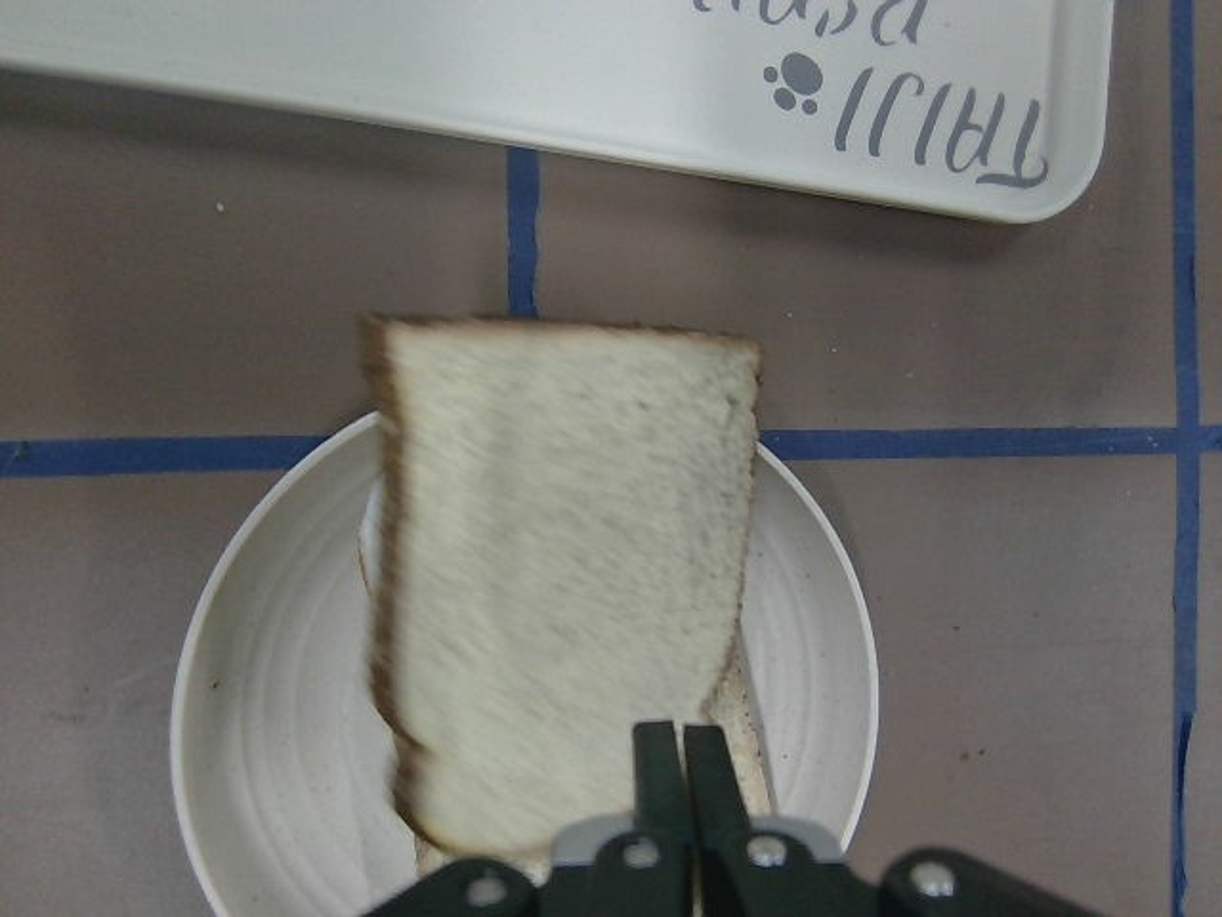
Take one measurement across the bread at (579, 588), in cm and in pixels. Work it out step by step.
Physical size ~ 9.2 cm
Endpoints: (377, 590), (742, 587)
Apparent size = sqrt((742 - 377)**2 + (590 - 587)**2) = 365 px
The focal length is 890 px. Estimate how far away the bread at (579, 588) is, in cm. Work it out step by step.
Distance = focal length * physical size / apparent size = 890 * 9.2 / 365 = 22.4 cm
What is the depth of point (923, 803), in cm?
29.9
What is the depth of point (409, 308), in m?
0.26
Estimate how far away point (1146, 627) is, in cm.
31.7
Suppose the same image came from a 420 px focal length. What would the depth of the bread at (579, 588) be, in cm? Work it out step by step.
Distance = focal length * physical size / apparent size = 420 * 9.2 / 365 = 10.6 cm
